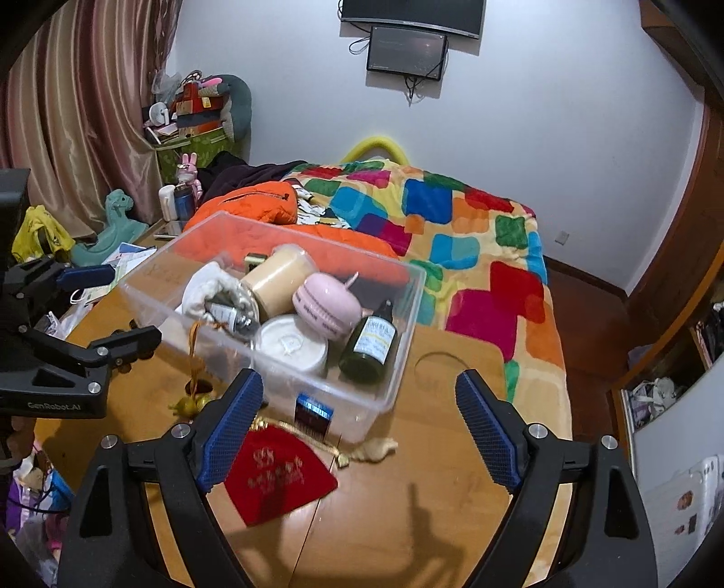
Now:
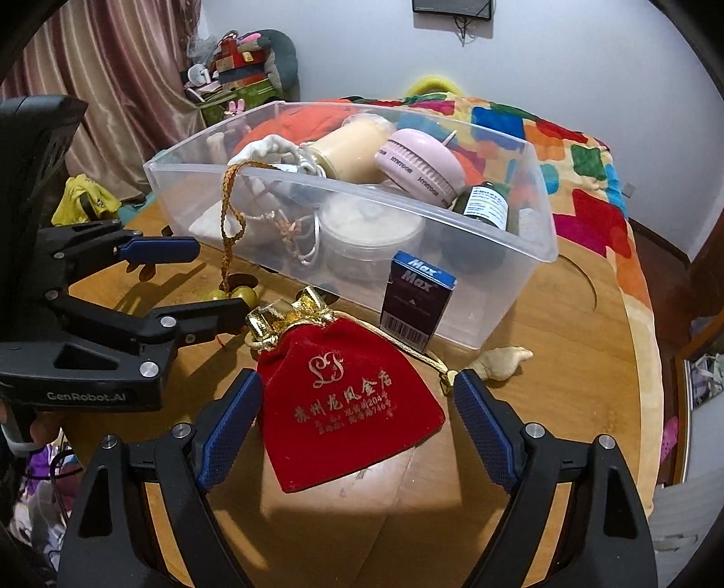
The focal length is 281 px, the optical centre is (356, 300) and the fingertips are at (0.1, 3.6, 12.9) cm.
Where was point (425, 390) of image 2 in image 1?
[323, 467]
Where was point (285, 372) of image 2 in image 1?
[240, 459]
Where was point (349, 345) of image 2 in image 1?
[275, 443]
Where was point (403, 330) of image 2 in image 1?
[308, 430]
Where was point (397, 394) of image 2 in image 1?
[306, 470]
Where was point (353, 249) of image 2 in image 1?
[277, 372]
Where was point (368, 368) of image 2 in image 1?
[288, 456]
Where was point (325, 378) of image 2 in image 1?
[263, 463]
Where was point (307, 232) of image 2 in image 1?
[245, 359]
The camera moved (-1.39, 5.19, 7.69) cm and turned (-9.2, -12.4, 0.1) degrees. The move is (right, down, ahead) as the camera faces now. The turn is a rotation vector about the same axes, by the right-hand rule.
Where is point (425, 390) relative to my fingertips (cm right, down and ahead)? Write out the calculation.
Same point in image 1: (323, 467)
Lens distortion: too large to triangulate
Depth ≈ 11.5 cm
Right of the camera ≈ 3.0 cm
Down from the camera ≈ 3.9 cm
From the fingertips = (right, down, depth) - fingertips = (3.0, 3.9, 11.5) - (0.1, 3.6, 12.9) = (2.9, 0.3, -1.4) cm
Between the fingers? maybe
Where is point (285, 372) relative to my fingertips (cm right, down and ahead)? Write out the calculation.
Same point in image 1: (240, 459)
Lens distortion: too large to triangulate
Depth ≈ 11.1 cm
Right of the camera ≈ -3.0 cm
Down from the camera ≈ 3.0 cm
From the fingertips = (right, down, depth) - fingertips = (-3.0, 3.0, 11.1) - (0.1, 3.6, 12.9) = (-3.1, -0.6, -1.8) cm
Between the fingers? maybe
